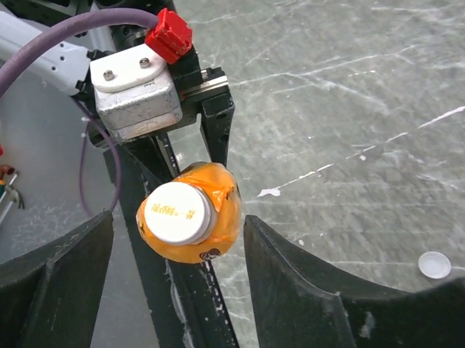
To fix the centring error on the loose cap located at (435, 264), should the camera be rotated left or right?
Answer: Right.
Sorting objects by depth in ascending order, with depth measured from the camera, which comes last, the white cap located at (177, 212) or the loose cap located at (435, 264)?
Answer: The loose cap.
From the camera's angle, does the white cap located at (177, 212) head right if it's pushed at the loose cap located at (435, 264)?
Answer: Yes.
